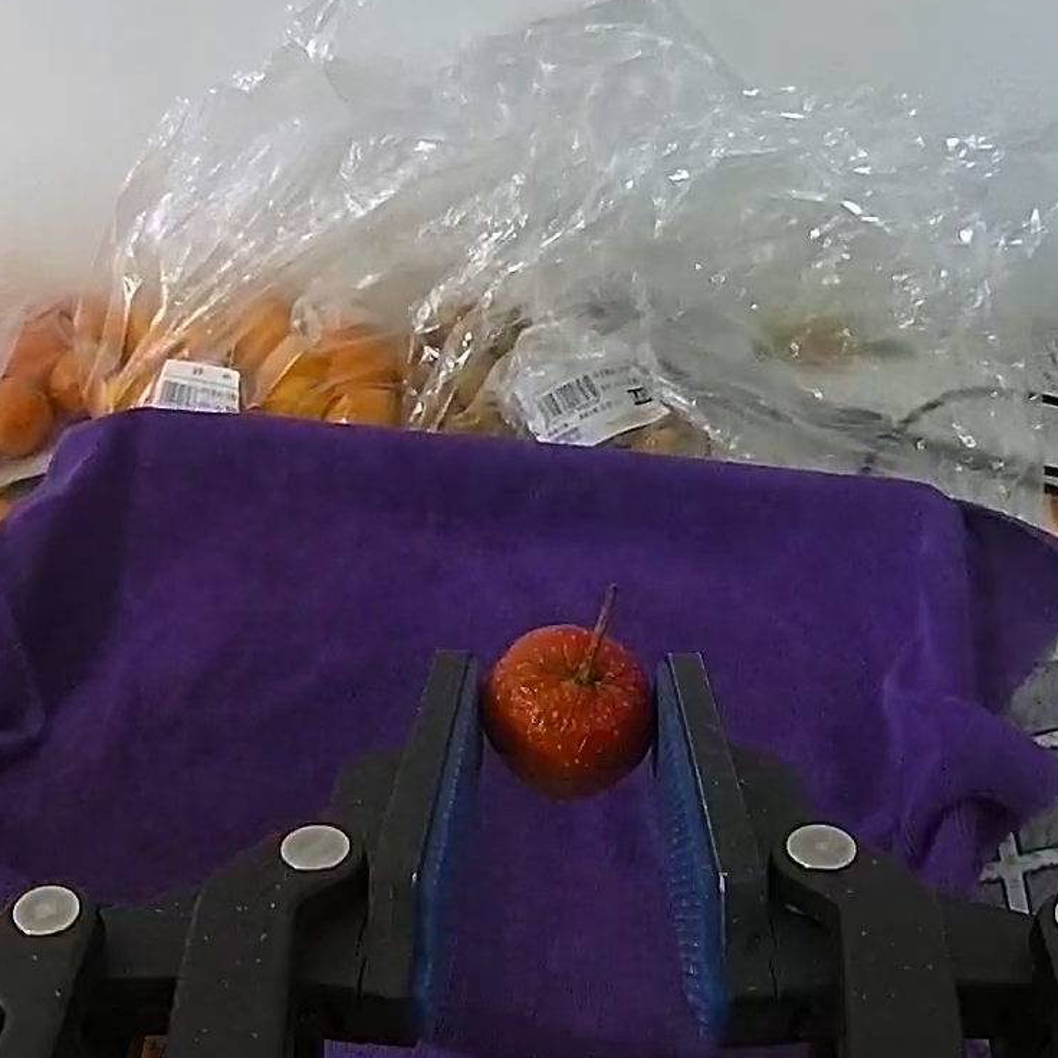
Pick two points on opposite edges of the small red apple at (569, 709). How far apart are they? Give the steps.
Physical span: about 2.3 cm
Edges: (532, 632), (607, 788)
Span in pixels = sqrt((607 - 532)^2 + (788 - 632)^2) = 173 px
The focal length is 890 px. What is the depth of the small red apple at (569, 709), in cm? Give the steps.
Distance from the camera = focal length * physical span / span in pixels = 890 * 2.3 / 173 = 11.8 cm
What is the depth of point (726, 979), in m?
0.064
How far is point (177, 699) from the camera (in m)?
0.273
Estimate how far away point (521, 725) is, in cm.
11.1
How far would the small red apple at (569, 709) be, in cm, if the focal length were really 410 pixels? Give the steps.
Distance from the camera = focal length * physical span / span in pixels = 410 * 2.3 / 173 = 5.5 cm
